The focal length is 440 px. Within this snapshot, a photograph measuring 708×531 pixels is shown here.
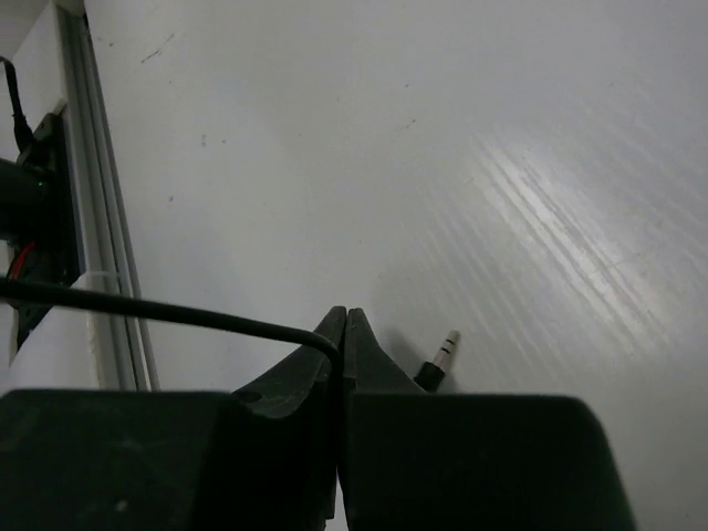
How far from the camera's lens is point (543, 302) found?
13.2cm

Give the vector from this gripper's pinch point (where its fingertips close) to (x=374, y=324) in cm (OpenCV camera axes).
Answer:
(1.0, 0.4, 1.5)

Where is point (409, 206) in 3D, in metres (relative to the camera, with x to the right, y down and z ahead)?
(0.018, -0.022, 0.168)

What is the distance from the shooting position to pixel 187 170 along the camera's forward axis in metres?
0.262

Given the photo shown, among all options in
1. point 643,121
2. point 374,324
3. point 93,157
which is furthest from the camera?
point 93,157

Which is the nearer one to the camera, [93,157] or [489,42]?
[489,42]

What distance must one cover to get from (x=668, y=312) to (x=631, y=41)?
0.086 metres

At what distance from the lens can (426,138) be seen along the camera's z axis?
0.171m

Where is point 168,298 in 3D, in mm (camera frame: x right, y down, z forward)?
(-110, 20, 243)

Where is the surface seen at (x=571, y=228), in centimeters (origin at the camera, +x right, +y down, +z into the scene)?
(6.4, -1.0, 13.3)

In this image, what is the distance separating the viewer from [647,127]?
128mm

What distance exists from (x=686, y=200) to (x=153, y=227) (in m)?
0.267

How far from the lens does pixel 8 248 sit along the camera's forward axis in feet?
1.333

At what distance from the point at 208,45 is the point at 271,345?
0.693ft

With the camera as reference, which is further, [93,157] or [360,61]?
[93,157]

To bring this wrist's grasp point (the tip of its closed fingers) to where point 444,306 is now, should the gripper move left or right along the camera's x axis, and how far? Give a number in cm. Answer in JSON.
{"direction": "right", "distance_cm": 3.4}

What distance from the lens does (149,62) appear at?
1.075ft

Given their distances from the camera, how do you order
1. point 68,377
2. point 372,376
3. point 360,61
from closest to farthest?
point 372,376 → point 360,61 → point 68,377

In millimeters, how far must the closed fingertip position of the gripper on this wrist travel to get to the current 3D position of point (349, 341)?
40

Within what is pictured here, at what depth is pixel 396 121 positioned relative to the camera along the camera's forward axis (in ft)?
0.595

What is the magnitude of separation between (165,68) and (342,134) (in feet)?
0.638

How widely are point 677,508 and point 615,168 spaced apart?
0.092 m

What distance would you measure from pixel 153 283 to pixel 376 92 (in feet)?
0.556

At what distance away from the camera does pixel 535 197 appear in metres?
0.141

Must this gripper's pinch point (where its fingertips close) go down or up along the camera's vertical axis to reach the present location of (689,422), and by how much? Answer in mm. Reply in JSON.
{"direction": "down", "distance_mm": 21}

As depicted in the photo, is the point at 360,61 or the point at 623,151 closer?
the point at 623,151

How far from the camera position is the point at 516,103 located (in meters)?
0.153
